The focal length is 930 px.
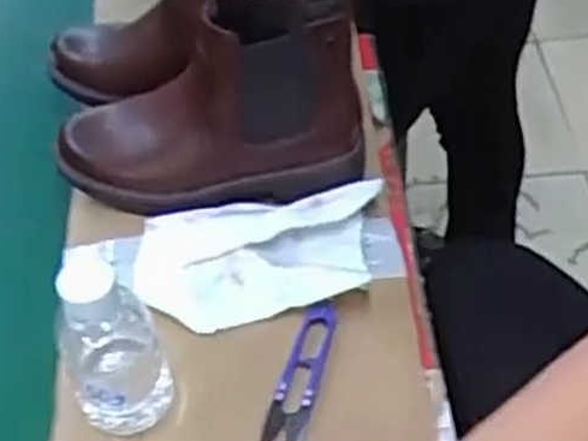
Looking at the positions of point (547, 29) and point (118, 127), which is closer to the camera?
point (118, 127)

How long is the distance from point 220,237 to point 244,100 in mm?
104

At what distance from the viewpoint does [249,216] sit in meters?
0.68

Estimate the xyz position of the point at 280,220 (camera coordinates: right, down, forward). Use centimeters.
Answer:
(-1.0, 0.0, 67.3)

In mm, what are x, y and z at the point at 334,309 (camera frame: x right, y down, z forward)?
(28, 60, 628)

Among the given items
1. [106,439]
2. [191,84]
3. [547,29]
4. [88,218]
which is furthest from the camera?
[547,29]

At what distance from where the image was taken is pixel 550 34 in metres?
1.83

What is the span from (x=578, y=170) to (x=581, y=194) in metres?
0.04

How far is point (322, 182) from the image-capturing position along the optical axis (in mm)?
696

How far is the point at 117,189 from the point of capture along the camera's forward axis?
69.9cm

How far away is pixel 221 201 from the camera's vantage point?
694mm

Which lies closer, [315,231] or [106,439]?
[106,439]

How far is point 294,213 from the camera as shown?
677mm

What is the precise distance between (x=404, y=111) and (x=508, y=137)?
0.22 m

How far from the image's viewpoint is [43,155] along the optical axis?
0.73 m

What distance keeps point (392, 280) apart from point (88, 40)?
0.32 metres

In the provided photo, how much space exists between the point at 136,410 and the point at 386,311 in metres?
0.20

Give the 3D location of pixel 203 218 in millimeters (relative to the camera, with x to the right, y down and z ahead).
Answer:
(-67, -2, 687)

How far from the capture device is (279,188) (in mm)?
697

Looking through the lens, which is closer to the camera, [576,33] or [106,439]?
[106,439]

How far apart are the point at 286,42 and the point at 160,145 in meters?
0.12

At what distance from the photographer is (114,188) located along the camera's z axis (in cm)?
69.9

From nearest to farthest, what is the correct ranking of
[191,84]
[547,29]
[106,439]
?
[106,439], [191,84], [547,29]
